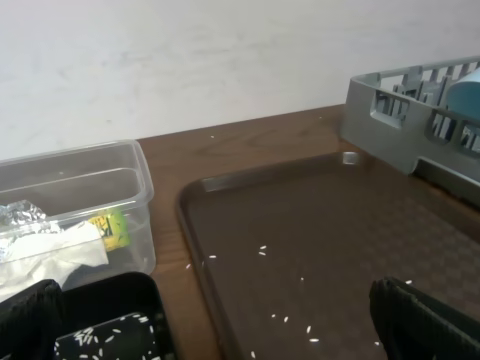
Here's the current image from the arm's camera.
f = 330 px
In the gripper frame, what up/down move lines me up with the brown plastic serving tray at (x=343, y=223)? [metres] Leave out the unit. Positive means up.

-0.134

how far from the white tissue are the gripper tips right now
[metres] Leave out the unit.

0.215

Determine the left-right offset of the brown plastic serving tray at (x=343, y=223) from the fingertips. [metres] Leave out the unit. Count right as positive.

+0.143

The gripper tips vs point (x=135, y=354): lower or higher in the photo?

higher

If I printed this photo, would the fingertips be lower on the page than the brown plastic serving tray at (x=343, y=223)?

yes

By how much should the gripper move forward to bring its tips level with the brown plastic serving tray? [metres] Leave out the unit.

0.239

